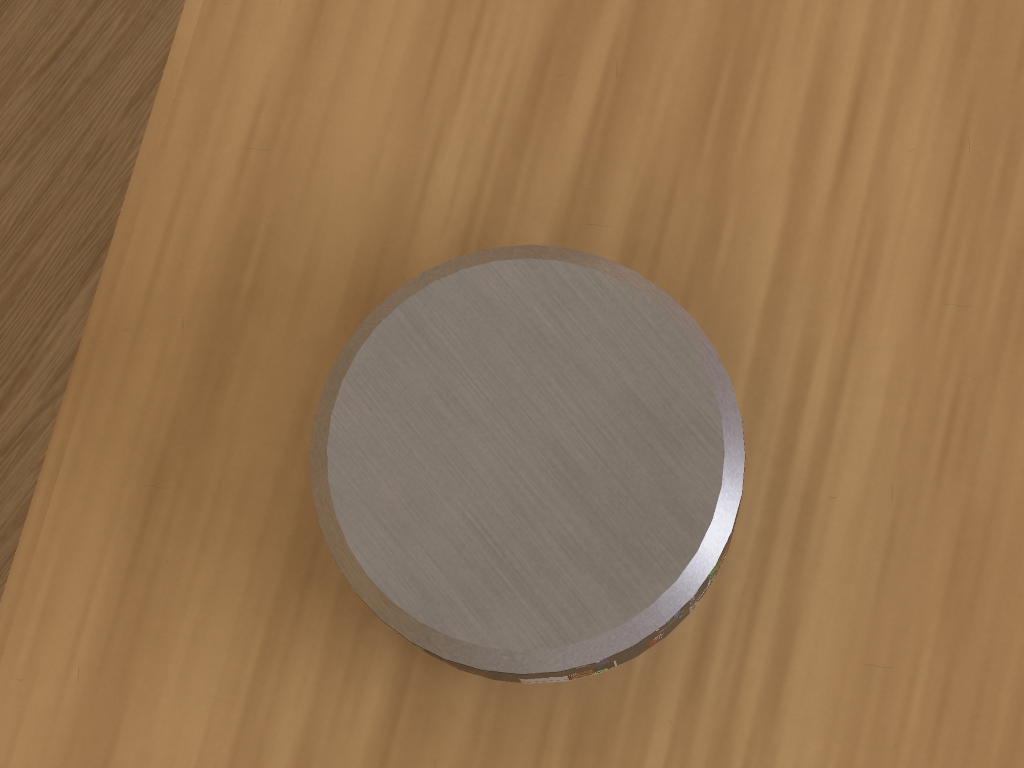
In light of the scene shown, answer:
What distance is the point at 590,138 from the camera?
0.431 metres

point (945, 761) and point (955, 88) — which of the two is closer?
point (945, 761)

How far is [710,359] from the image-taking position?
15.13 inches

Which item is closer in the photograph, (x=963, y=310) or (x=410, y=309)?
(x=410, y=309)

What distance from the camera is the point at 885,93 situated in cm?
42.8

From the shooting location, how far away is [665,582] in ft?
1.226

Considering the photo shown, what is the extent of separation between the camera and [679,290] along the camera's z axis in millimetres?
422

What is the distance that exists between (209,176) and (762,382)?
0.424ft

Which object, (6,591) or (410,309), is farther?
(6,591)

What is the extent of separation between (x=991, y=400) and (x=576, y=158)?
102 mm

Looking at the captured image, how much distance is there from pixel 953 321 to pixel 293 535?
5.75 inches

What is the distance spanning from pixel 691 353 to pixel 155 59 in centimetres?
174.2

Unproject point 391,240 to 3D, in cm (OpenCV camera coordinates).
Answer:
(-2.6, -3.1, 42.9)

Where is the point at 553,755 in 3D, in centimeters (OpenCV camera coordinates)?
(0.8, 7.6, 40.3)

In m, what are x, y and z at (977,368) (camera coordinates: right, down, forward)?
(0.097, -0.003, 0.413)

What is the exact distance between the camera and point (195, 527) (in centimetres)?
41.9

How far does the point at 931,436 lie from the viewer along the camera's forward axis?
16.17 inches

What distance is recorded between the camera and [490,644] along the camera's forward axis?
14.71 inches

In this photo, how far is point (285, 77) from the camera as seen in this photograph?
1.443 ft

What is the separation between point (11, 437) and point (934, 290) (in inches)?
65.36
